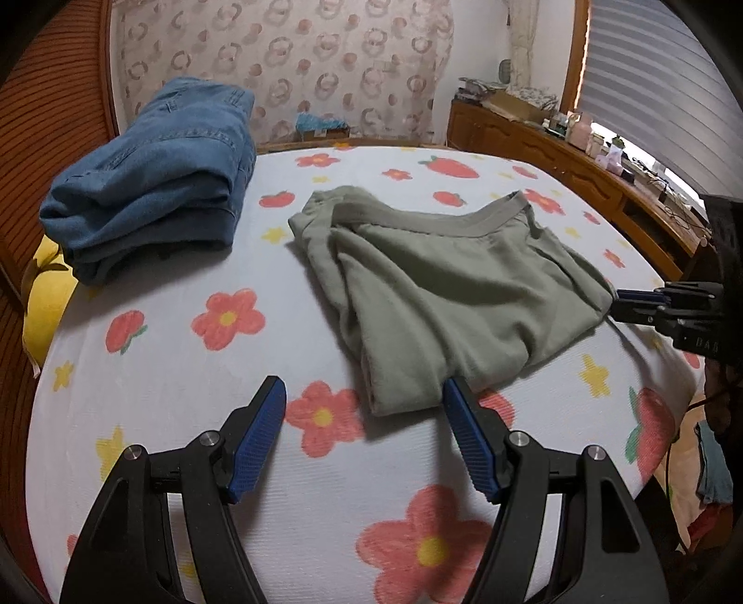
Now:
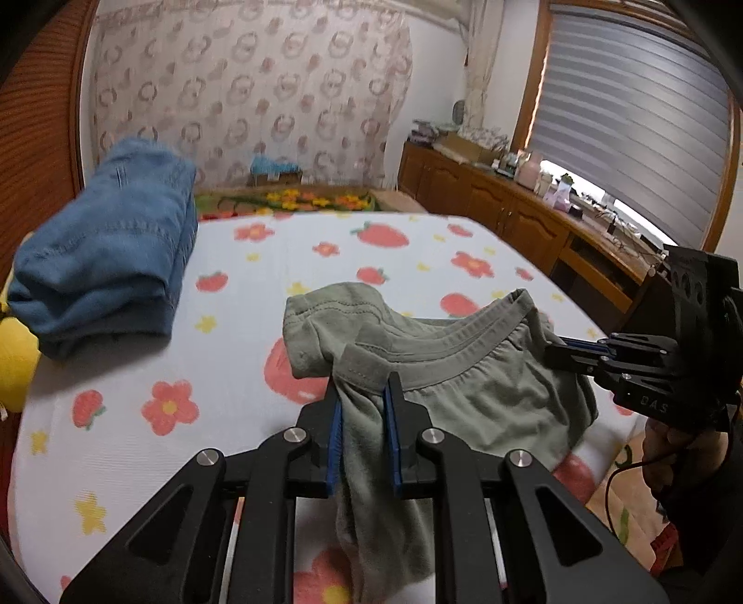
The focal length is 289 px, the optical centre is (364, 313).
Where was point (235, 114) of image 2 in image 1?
[275, 75]
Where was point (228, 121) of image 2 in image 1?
[269, 81]
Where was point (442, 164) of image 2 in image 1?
[492, 121]
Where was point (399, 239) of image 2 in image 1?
[468, 172]
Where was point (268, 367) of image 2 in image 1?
hidden
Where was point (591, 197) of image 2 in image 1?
[642, 163]
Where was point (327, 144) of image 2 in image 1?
[373, 101]
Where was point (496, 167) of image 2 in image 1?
[546, 126]
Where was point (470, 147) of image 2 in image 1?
[520, 104]
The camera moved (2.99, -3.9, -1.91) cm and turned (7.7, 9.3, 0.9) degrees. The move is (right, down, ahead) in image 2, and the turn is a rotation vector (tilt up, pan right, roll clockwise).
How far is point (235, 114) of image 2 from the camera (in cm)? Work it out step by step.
Match in image 1: (275, 75)
Lens distortion: too large to triangulate
Depth by eye ~ 137.0 cm
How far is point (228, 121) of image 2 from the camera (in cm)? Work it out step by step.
Match in image 1: (269, 81)
Lens distortion: too large to triangulate
Depth by eye ~ 138.0 cm
